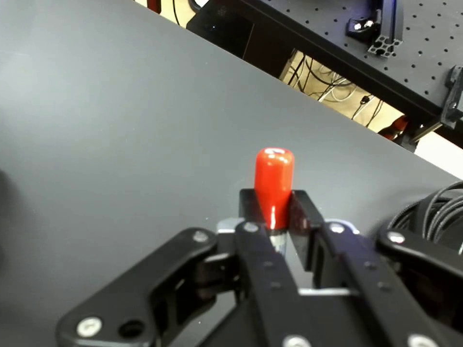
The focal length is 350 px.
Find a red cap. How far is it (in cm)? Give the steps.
Position in the image: (275, 158)
Endpoints: (254, 186), (291, 190)
Size in the image = √((291 − 254)² + (190 − 186)²) = 37 px
Actual size ≈ 1.7 cm
Depth = focal length × actual size ÷ size in the image = 350 × 1.7 ÷ 37 = 16.1 cm
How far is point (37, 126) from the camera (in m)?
0.368
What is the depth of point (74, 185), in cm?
35.0
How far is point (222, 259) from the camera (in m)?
0.119
